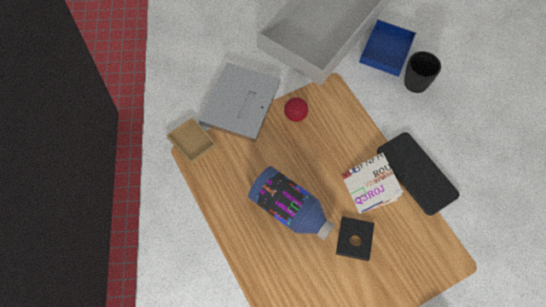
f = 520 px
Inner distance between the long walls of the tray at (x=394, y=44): 3 in
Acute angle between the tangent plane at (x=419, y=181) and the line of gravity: 90 deg
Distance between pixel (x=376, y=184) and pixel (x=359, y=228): 3 in
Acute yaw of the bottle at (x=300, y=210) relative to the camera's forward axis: 55 deg
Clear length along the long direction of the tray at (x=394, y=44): 4 in
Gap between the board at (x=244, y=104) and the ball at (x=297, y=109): 1 in
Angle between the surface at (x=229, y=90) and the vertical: 90 deg
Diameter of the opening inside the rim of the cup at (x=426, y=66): 2 in
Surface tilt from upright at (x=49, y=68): 0 deg
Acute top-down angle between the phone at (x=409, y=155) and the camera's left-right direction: 57 deg
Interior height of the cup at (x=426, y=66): 2 in
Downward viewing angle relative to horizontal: 64 deg
